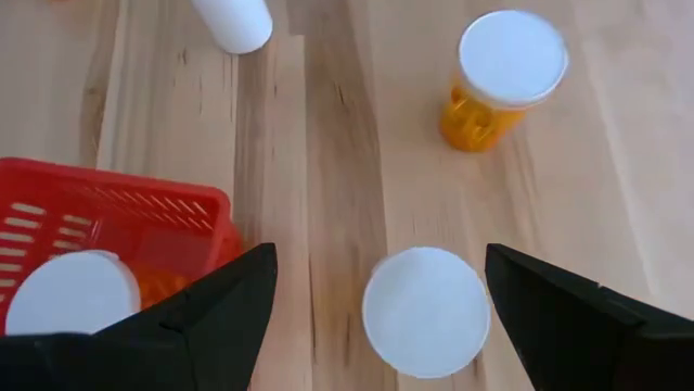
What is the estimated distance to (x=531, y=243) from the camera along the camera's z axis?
192 mm

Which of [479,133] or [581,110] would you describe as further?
[581,110]

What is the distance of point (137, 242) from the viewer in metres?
0.199

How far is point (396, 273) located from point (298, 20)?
192 mm

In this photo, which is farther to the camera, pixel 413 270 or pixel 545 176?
pixel 545 176

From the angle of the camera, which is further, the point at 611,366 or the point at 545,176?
the point at 545,176

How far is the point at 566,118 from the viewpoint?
21.0 cm

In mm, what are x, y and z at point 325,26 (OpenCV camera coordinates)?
(-19, -114, 235)

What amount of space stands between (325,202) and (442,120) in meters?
0.084

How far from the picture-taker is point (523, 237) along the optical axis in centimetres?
19.3

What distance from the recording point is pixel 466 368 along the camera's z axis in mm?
177

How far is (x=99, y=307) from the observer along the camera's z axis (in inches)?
4.86

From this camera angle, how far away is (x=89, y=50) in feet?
0.784

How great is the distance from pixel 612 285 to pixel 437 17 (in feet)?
0.627

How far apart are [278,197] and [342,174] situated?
40 mm

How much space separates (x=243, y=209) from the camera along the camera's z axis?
0.671ft

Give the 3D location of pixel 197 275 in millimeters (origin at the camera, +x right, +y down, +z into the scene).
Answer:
(-87, 44, 194)
